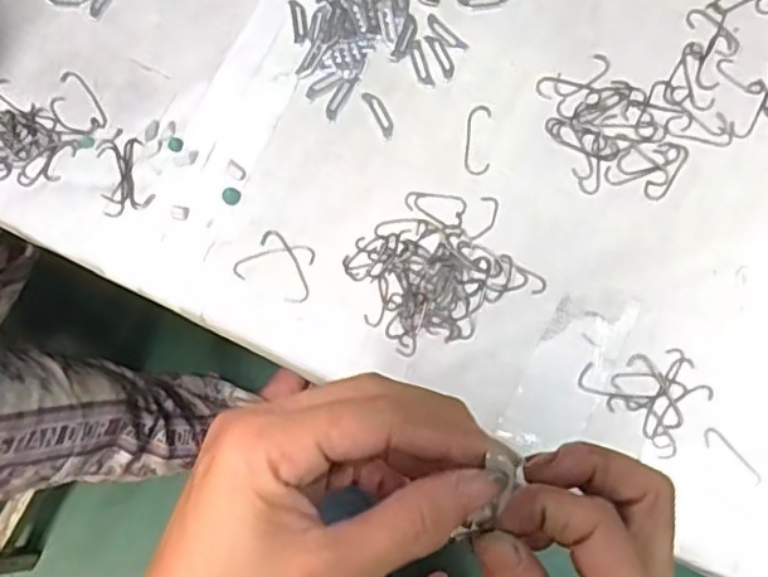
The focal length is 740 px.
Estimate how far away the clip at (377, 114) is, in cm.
48.7
